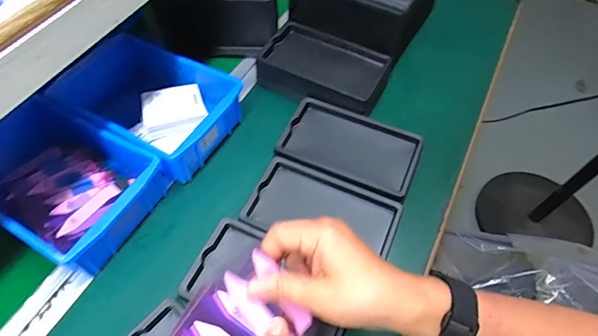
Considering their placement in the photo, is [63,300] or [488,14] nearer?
[63,300]

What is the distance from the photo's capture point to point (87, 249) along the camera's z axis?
1.195 ft

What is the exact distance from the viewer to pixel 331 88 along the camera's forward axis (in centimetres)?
50.0

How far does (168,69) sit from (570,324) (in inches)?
19.75

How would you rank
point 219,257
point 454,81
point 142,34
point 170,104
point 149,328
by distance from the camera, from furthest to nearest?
point 454,81
point 142,34
point 170,104
point 219,257
point 149,328

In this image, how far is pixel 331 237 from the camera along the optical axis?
29.3cm

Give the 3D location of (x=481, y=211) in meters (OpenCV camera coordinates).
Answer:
(0.551, 0.131, 1.212)

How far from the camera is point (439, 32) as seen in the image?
2.457 feet

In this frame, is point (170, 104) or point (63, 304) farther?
point (170, 104)

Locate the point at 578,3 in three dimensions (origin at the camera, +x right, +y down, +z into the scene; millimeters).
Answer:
(1272, -747, 1832)

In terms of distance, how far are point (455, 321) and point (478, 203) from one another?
101.9 cm

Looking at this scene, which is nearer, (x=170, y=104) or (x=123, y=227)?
(x=123, y=227)

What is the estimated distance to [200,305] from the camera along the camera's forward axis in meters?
0.296

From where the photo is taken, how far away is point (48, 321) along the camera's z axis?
1.262ft

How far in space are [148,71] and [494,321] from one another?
0.469 metres

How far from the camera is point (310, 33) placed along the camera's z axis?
0.563 m

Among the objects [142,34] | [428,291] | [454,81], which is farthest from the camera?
[454,81]

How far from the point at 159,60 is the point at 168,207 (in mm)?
199

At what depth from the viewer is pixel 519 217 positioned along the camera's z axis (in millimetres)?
1202

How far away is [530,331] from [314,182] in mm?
251

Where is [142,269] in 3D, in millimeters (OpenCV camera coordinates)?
(-159, 103, 408)

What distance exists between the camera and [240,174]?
0.479 metres

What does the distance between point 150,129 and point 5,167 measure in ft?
0.514
